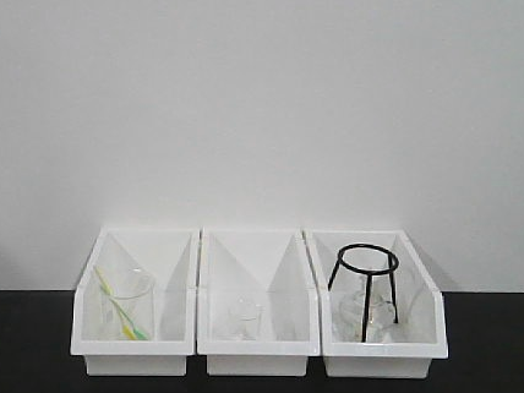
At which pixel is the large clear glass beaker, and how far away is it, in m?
(125, 295), 0.957 m
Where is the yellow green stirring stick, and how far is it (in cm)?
(129, 329), 87.2 cm
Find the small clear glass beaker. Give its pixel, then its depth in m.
(246, 300), 0.956 m
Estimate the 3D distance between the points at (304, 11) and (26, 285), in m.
0.603
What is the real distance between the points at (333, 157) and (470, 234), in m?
0.260
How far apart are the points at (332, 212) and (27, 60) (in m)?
0.495
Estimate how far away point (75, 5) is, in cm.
81.1
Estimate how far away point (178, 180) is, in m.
0.910
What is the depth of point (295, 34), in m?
0.820
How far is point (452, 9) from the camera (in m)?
0.808
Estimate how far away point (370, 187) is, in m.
0.907
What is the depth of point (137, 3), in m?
0.806
